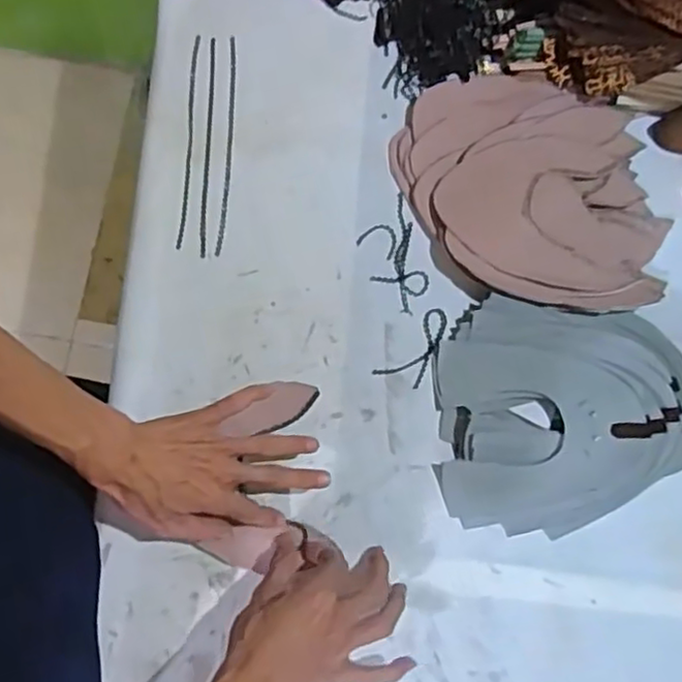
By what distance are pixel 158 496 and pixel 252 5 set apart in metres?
0.522

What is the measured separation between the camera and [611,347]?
2.026 feet

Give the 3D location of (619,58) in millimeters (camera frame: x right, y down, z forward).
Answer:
(260, -273, 678)

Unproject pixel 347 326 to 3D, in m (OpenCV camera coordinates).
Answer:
(0.001, -0.016, 0.657)

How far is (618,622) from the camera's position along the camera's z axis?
0.634m

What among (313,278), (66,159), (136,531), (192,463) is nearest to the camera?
(192,463)

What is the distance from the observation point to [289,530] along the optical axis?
1.990 feet

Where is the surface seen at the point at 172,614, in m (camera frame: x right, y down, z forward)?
(-0.151, 0.236, 0.584)

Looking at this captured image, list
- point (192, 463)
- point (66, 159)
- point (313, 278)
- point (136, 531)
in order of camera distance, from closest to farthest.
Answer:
point (192, 463)
point (136, 531)
point (313, 278)
point (66, 159)

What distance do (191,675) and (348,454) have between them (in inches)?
9.21

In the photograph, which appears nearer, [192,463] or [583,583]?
[192,463]

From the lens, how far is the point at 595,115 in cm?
70.5

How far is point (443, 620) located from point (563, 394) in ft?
0.732

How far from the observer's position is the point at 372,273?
66.7 cm

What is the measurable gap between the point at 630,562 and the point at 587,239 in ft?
0.958

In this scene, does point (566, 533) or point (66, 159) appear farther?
point (66, 159)

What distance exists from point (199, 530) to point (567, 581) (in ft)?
1.073

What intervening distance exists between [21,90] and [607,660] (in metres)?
1.588

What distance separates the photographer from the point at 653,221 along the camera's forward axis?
0.711m

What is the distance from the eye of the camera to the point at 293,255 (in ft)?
2.166

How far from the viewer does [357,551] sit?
0.615 m

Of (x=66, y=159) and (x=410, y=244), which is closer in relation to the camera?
(x=410, y=244)

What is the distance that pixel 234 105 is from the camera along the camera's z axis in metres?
0.681
